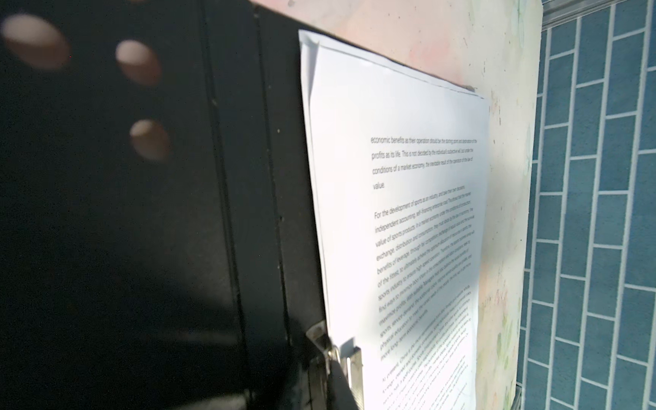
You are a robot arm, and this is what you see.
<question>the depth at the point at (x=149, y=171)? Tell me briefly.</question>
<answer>Depth: 0.059 m.</answer>
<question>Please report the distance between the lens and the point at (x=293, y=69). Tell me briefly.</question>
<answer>Estimated at 0.090 m.</answer>
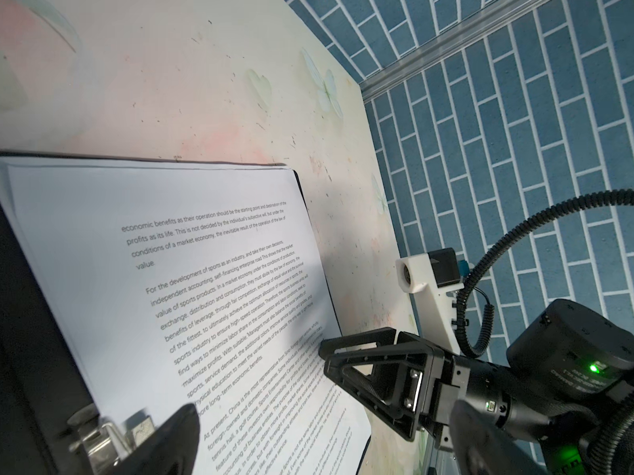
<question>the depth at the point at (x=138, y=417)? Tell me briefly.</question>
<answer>Depth: 0.123 m.</answer>
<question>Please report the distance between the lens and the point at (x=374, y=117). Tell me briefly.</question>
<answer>Estimated at 0.696 m.</answer>
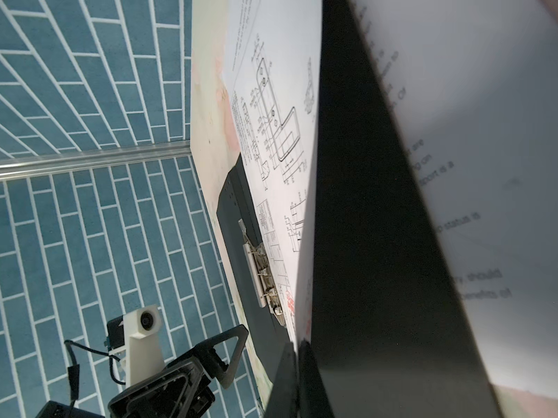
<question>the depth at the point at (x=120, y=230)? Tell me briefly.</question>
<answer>Depth: 0.645 m.</answer>
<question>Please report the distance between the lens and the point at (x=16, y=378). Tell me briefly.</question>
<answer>Estimated at 0.517 m.</answer>
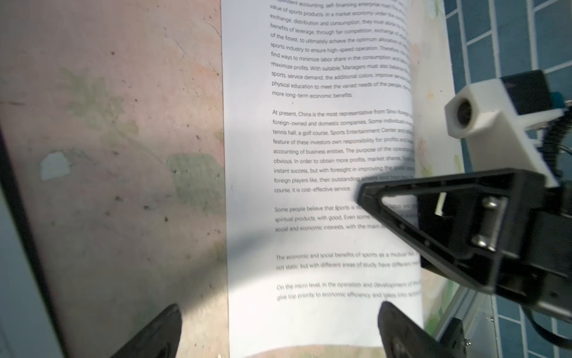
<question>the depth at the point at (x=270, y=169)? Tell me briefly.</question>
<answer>Depth: 0.140 m.</answer>
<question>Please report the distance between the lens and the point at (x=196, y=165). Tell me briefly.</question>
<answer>Estimated at 0.117 m.</answer>
